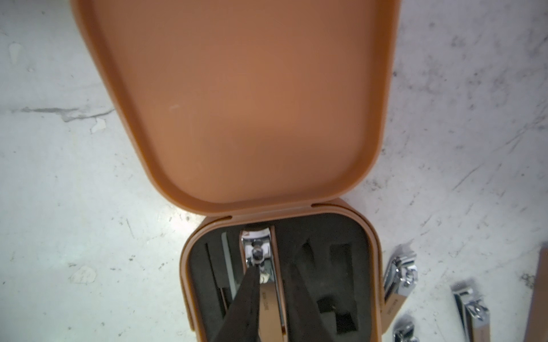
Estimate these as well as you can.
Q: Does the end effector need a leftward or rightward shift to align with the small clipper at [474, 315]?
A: Right for the small clipper at [474, 315].
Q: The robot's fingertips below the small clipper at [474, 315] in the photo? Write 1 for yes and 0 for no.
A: 0.
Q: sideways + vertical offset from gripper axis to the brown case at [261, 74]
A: In the tool frame, pointing the fingers straight at the brown case at [261, 74] calls for a shift of 5 mm to the left and 84 mm up.
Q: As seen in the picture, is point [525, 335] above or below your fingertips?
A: Point [525, 335] appears below the fingertips in the picture.
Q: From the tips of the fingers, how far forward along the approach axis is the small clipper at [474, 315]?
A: Looks like 7 mm.
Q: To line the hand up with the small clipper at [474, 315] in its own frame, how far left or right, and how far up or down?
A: It's 127 mm to the right and 43 mm down.
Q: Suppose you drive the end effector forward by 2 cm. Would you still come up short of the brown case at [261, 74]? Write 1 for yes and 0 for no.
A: 1
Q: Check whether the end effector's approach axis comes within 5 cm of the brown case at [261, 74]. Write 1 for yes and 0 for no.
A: 0
